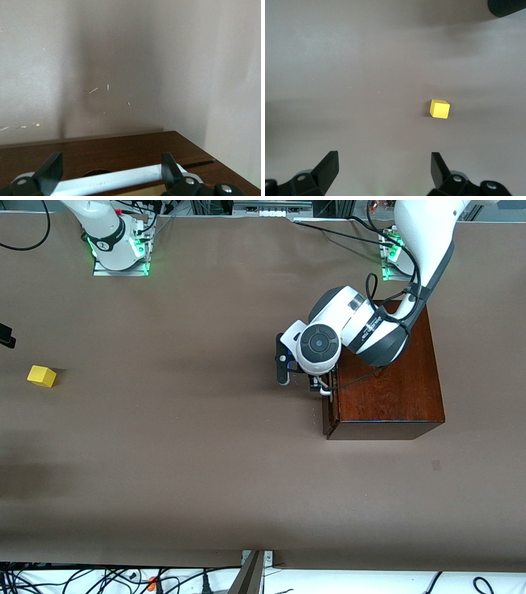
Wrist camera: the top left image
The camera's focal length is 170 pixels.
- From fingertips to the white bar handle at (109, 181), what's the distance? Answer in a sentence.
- Measured at the fingertips, my distance to the white bar handle at (109, 181) is 0.026 m.
